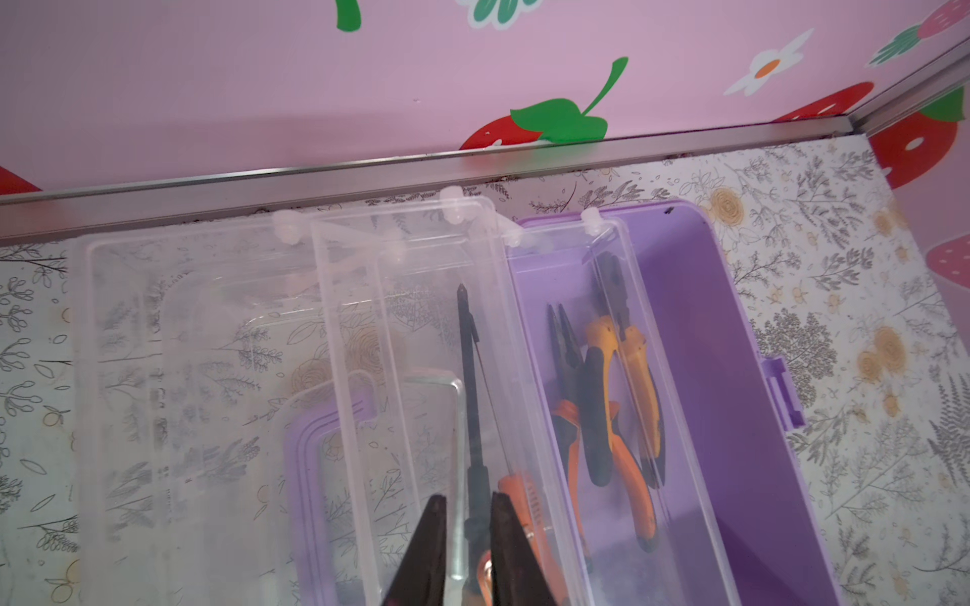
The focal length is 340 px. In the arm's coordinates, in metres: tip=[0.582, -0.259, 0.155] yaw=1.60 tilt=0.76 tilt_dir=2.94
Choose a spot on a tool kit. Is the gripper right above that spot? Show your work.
Tool kit: pixel (379, 440)
Where the gripper would land: (423, 458)
Gap right in the image: about -0.029 m
Gap up in the image: about 0.011 m
Image right, in the arm's axes = (cos(yaw), sin(yaw)) = (cos(1.60), sin(1.60)) = (-0.029, 1.000)
Image up, in the arm's axes = (-sin(yaw), cos(yaw)) = (-1.000, -0.029)
Move = gap right * image right + gap up * image up = -0.029 * (-0.029, 1.000) + 0.011 * (-1.000, -0.029) = (-0.010, -0.029) m
New position = tip + move = (0.582, -0.259) + (-0.010, -0.029) = (0.572, -0.288) m
Length of the move = sqrt((-0.010)^2 + (-0.029)^2) = 0.031 m
Lined up (within 0.02 m)? 0.031 >= 0.02, so no
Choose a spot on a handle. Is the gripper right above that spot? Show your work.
Handle: pixel (641, 503)
Where the gripper would land: (423, 458)
Gap right in the image: about 0.162 m
Gap up in the image: about -0.035 m
Image right, in the arm's axes = (cos(yaw), sin(yaw)) = (cos(1.60), sin(1.60)) = (-0.029, 1.000)
Image up, in the arm's axes = (-sin(yaw), cos(yaw)) = (-1.000, -0.029)
Move = gap right * image right + gap up * image up = 0.162 * (-0.029, 1.000) + (-0.035) * (-1.000, -0.029) = (0.030, 0.163) m
New position = tip + move = (0.582, -0.259) + (0.030, 0.163) = (0.612, -0.096) m
Length of the move = sqrt(0.030^2 + 0.163^2) = 0.166 m
Lined up (within 0.02 m)? 0.166 >= 0.02, so no
